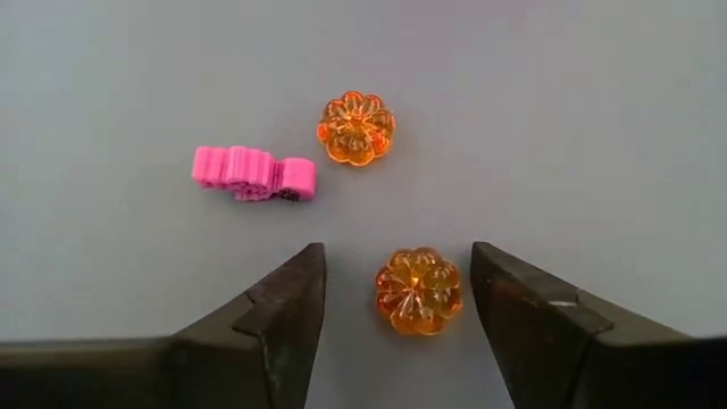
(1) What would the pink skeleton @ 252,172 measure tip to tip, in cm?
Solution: About 3.4cm.
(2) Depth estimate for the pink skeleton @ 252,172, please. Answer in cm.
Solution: Approximately 10.4cm.
